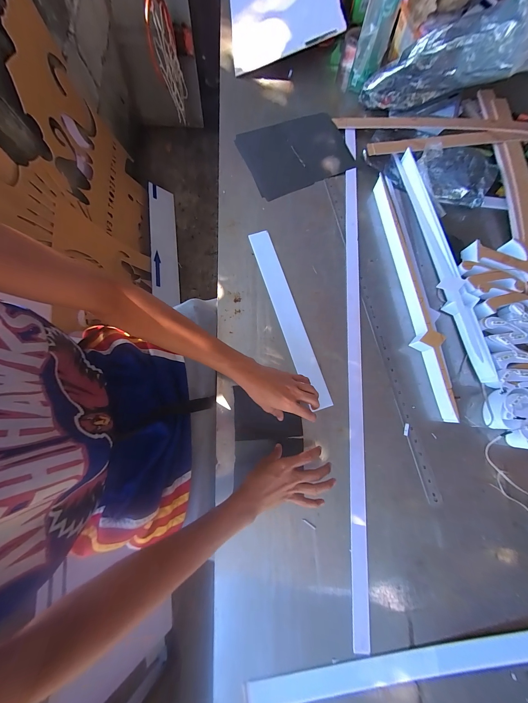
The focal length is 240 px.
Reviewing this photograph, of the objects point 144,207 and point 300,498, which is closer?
point 300,498

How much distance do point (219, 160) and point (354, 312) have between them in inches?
22.61

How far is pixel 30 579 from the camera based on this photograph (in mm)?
234

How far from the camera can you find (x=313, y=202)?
628mm

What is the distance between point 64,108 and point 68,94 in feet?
0.327

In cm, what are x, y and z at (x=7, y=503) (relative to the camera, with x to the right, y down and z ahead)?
(-20.2, 11.9, 18.9)

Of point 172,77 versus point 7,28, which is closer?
point 7,28

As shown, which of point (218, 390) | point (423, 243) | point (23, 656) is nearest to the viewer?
point (23, 656)

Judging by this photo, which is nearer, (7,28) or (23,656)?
(23,656)

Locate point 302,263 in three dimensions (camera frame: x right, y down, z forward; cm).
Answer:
(9.7, -22.0, 60.3)

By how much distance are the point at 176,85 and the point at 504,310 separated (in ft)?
7.072

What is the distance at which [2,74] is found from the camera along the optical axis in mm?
805

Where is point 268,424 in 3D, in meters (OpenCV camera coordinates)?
(0.009, 0.154, 0.504)

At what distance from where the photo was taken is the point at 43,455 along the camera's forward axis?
0.228 meters

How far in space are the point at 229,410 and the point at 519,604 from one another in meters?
0.641

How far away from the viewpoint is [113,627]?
9.85 inches

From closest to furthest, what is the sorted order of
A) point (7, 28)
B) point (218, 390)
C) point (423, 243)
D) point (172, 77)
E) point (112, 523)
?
point (112, 523) → point (218, 390) → point (423, 243) → point (7, 28) → point (172, 77)

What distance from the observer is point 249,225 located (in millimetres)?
625

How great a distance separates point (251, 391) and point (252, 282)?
29.3 cm

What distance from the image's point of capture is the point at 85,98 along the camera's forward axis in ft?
4.160

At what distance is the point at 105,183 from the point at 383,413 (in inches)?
64.74

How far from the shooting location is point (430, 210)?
0.601 metres

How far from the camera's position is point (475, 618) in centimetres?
44.4
